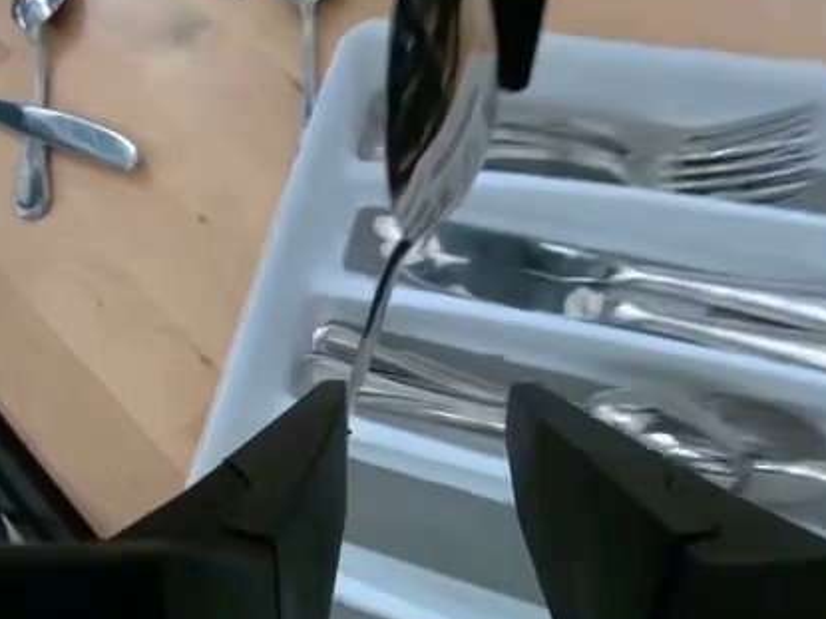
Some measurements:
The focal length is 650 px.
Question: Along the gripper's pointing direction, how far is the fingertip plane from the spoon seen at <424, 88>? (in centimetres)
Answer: 1.4 centimetres

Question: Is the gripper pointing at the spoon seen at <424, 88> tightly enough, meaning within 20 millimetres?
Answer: no

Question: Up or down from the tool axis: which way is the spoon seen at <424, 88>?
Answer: up

